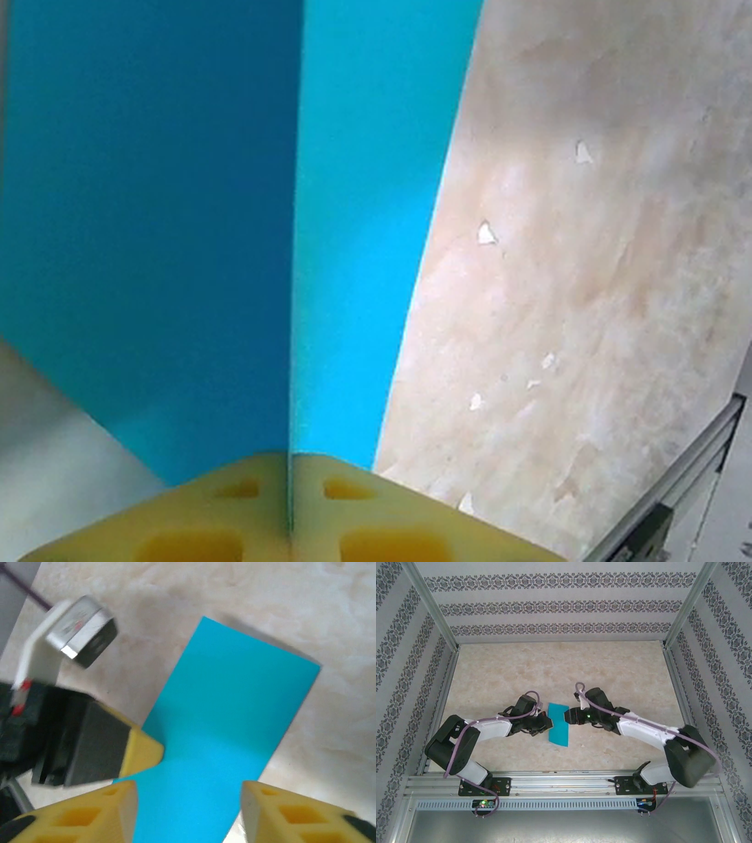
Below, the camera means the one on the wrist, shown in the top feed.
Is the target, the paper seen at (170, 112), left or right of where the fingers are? Left.
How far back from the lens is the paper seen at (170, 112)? 71 mm.
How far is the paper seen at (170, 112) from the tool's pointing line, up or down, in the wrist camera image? Up by 51 mm.
